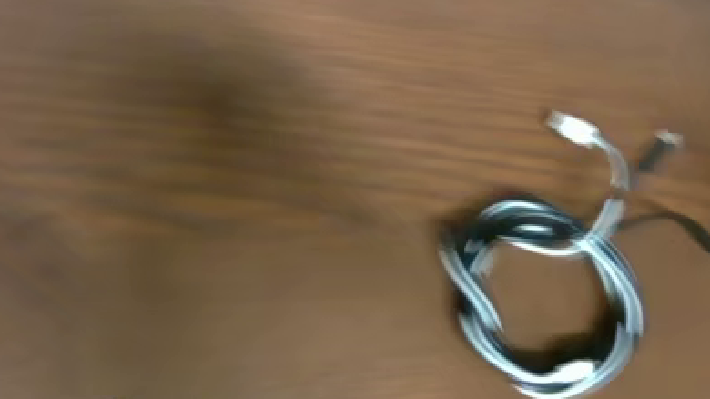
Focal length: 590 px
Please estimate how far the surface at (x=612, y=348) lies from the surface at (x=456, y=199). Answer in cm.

12.8 centimetres

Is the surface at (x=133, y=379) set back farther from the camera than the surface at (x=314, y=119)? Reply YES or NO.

NO

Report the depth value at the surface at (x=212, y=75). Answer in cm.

34.6 centimetres

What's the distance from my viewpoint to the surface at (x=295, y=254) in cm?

32.3 centimetres

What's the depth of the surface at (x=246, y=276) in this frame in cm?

31.3 centimetres

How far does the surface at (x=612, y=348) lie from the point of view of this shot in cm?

32.6 centimetres

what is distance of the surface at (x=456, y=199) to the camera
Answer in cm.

35.7 centimetres

